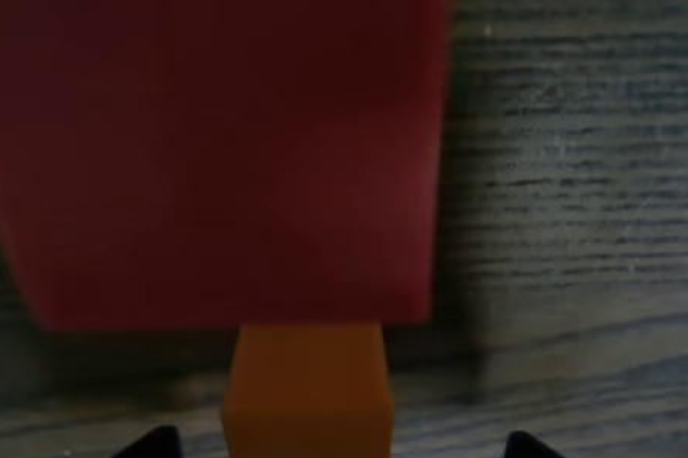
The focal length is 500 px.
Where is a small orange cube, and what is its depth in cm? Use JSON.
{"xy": [308, 402], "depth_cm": 7.2}
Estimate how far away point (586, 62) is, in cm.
7.3
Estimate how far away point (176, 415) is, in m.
0.11
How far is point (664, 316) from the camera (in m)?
0.10
